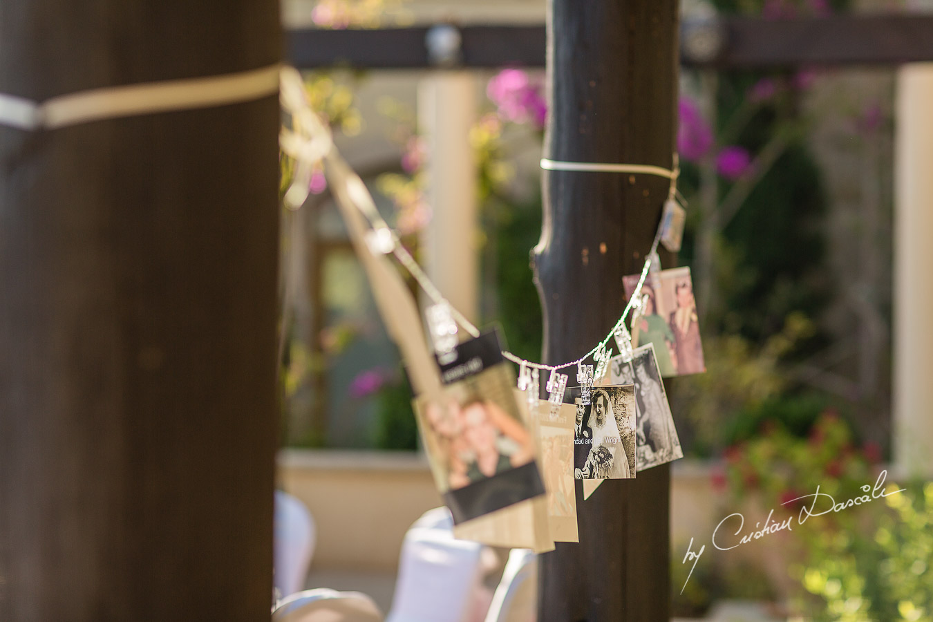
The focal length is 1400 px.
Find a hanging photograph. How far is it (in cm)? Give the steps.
Pixel: (479, 432)
Endpoints: (466, 341), (488, 511)
Span in pixels = √((488 − 466)² + (511 − 341)²) = 171 px
Actual span ≈ 14.9 cm
Distance from the camera = focal length × actual span / span in pixels = 1400 × 14.9 / 171 = 122.0 cm
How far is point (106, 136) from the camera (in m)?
0.91
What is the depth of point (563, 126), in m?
1.30
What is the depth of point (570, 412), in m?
1.19
